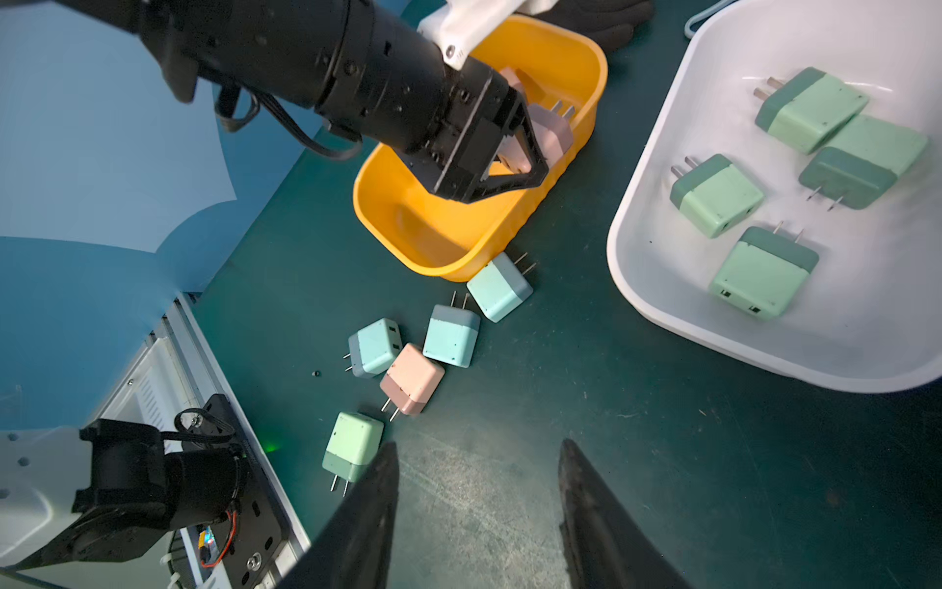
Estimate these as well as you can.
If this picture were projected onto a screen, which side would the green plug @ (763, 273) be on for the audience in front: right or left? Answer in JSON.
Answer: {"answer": "right"}
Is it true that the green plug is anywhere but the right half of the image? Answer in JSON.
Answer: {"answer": "no"}
